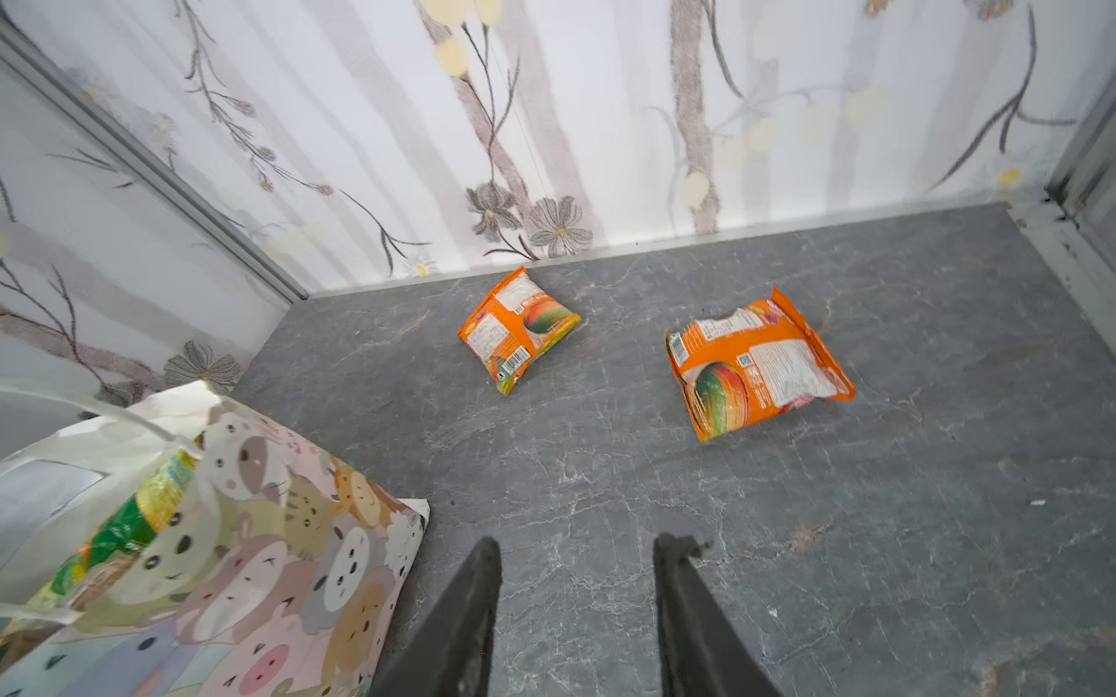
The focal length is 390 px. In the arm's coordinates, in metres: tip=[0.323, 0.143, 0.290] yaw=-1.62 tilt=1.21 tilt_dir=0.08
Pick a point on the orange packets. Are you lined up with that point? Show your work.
Orange packets: at (519, 329)
Spot straight below the gripper: (694, 658)
Offset right in the image ≈ -0.147 m
Offset up in the image ≈ 0.316 m
Image right, in the arm's axes = (cos(yaw), sin(yaw)) = (cos(-1.62), sin(-1.62)) = (-0.049, -0.999)
Image up, in the arm's axes = (-sin(yaw), cos(yaw)) = (0.999, -0.049)
Move = offset right × image right + offset up × image up = -0.147 × (-0.049, -0.999) + 0.316 × (0.999, -0.049) = (0.323, 0.131) m
Goal = tip + move = (0.323, 0.143) + (0.323, 0.131) = (0.646, 0.274) m
Distance to move = √(0.323² + 0.131²) = 0.349 m
Lined up (within 0.02 m)? 0.349 ≥ 0.02, so no
